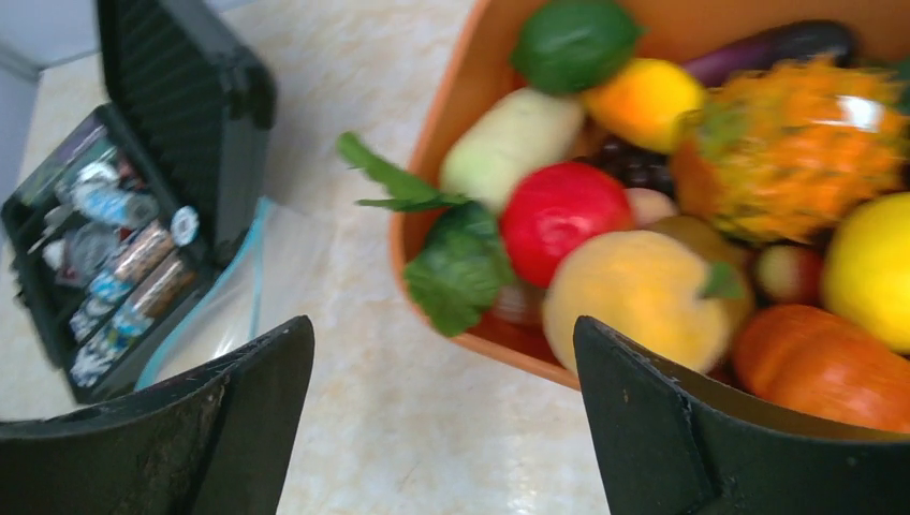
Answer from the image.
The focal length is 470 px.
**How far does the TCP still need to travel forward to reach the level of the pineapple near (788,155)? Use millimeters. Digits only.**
105

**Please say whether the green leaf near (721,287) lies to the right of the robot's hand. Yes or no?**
Yes

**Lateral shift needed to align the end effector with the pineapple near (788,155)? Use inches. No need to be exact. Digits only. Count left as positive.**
-7

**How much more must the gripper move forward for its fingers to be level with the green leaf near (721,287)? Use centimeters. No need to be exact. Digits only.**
4

